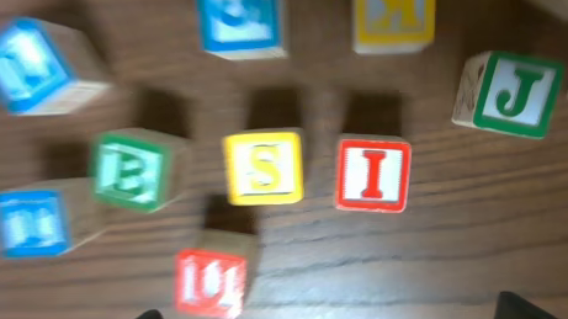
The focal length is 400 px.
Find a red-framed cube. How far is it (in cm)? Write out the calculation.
Location: (373, 168)
Edge pixels: (371, 211), (375, 136)
Span in pixels = √((375 − 371)² + (211 − 136)²) = 75 px
Actual span ≈ 3.2 cm
Distance = focal length × actual span / span in pixels = 400 × 3.2 / 75 = 17.1 cm
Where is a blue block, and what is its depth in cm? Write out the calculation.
Location: (28, 211)
Edge pixels: (24, 191), (36, 257)
Span in pixels = √((36 − 24)² + (257 − 191)²) = 67 px
Actual span ≈ 3.1 cm
Distance = focal length × actual span / span in pixels = 400 × 3.1 / 67 = 18.5 cm
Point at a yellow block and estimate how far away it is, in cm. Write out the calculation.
Location: (264, 155)
Edge pixels: (227, 169), (302, 166)
Span in pixels = √((302 − 227)² + (169 − 166)²) = 75 px
Actual span ≈ 3.2 cm
Distance = focal length × actual span / span in pixels = 400 × 3.2 / 75 = 17.1 cm
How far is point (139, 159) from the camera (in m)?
0.170
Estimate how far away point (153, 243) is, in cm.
21.1
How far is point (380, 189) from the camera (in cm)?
16.8
